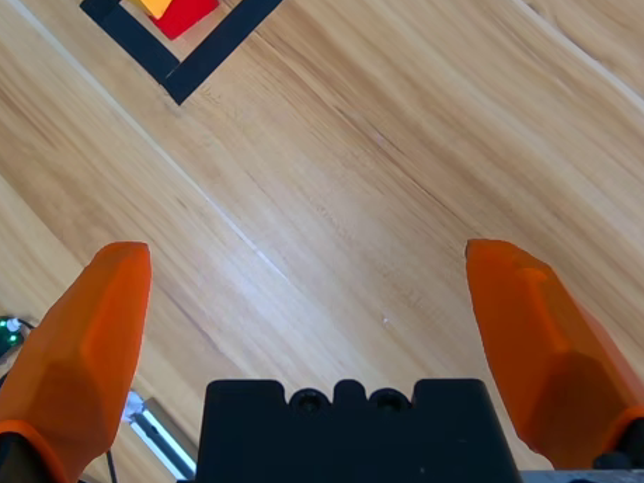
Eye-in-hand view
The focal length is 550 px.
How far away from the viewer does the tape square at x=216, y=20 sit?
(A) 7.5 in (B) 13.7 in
(B)
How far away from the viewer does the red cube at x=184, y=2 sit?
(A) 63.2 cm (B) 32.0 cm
(B)
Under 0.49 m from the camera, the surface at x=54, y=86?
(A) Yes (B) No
(A)
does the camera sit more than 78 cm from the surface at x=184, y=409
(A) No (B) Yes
(A)
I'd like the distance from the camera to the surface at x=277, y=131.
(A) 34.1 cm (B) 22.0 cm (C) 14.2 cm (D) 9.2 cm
(A)
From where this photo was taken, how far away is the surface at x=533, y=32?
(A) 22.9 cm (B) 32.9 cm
(B)
